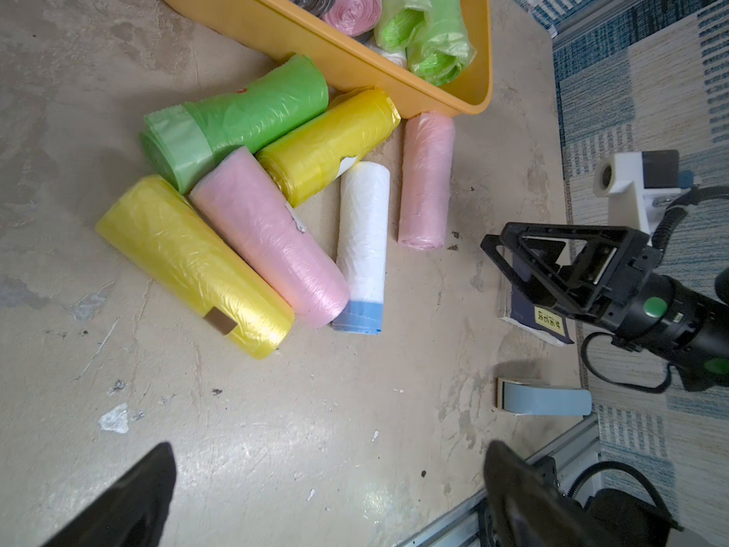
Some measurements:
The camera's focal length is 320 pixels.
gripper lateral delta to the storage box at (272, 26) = Left by 4.2 centimeters
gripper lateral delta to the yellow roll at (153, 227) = Left by 10.3 centimeters
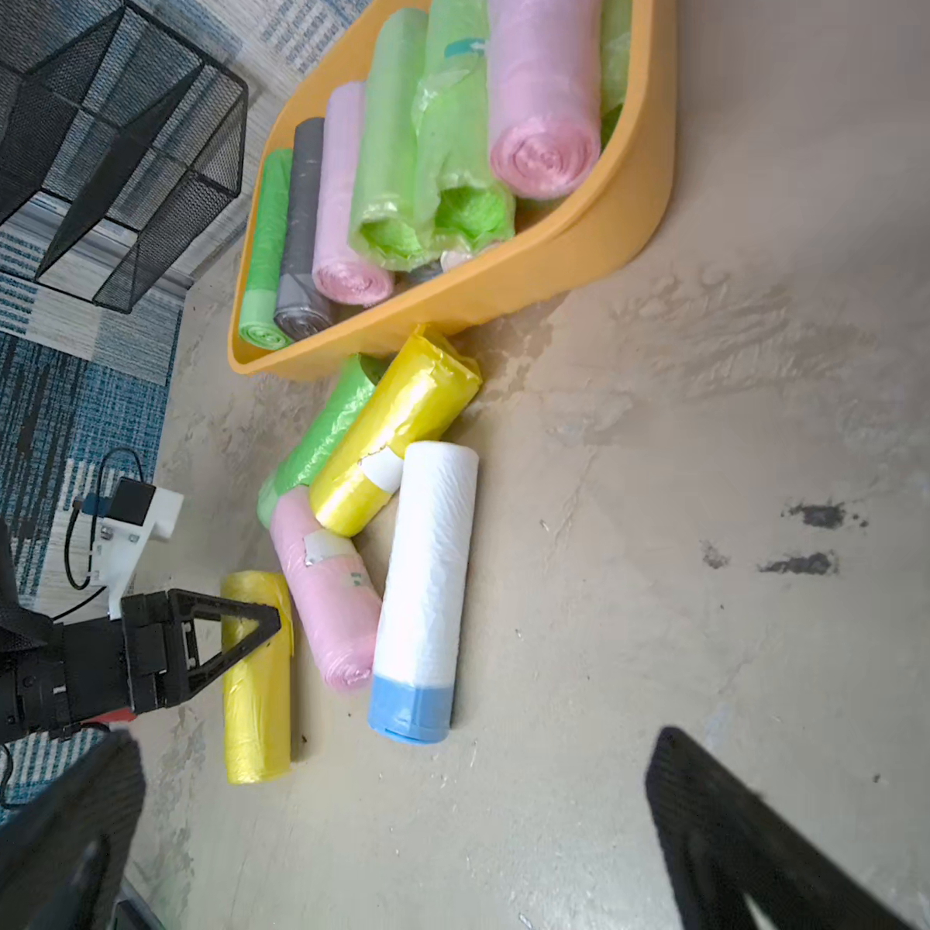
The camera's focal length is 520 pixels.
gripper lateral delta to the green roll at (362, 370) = Left by 2.3 centimeters
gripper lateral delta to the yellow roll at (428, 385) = Right by 1.9 centimeters
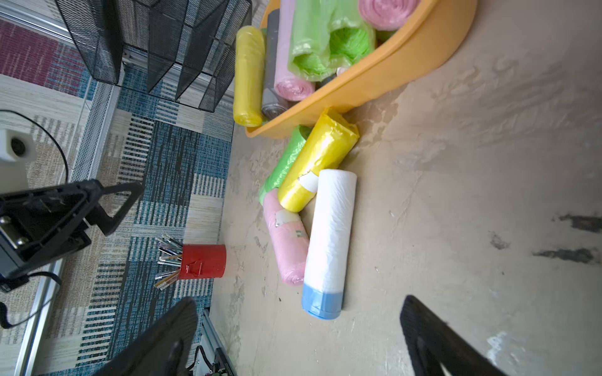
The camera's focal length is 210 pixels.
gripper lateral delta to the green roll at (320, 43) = Right by 1.9 centimeters
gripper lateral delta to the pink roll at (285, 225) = Left by 1.8 centimeters
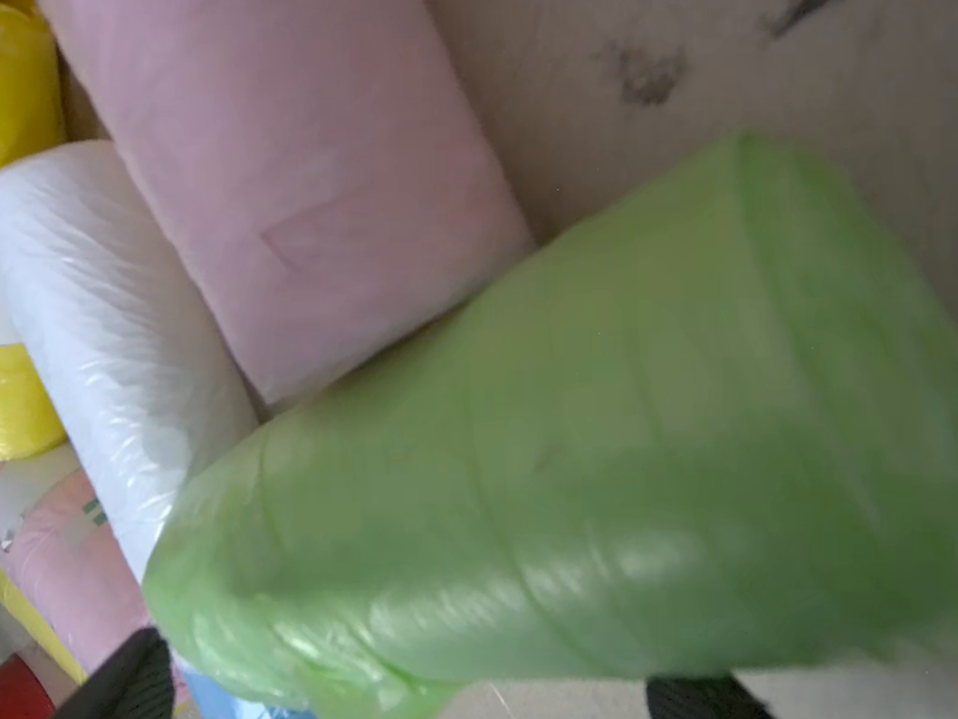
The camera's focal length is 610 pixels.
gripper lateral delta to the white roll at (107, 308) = Left by 7.1 centimeters
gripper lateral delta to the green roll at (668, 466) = Right by 2.3 centimeters
